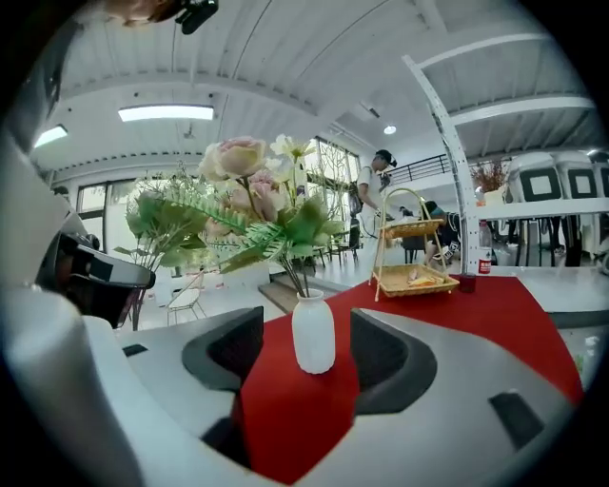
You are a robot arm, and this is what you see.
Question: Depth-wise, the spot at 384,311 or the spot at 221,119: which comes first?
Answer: spot at 384,311

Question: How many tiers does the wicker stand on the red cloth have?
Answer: The wicker stand has two tiers.

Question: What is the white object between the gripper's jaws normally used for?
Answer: Holding flowers

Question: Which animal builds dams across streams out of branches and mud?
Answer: Beavers build dams across streams out of branches and mud.

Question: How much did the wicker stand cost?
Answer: Can't tell from the photo

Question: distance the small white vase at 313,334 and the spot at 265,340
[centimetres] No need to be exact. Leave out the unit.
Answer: 15

